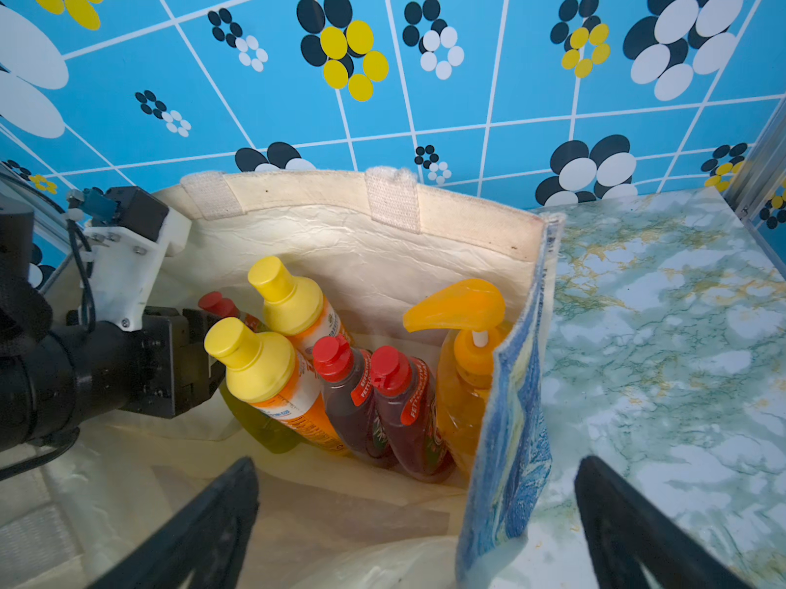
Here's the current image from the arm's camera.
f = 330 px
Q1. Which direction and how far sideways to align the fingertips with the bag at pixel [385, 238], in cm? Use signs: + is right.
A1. -1.8

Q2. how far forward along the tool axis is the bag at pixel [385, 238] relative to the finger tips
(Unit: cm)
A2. 16.4

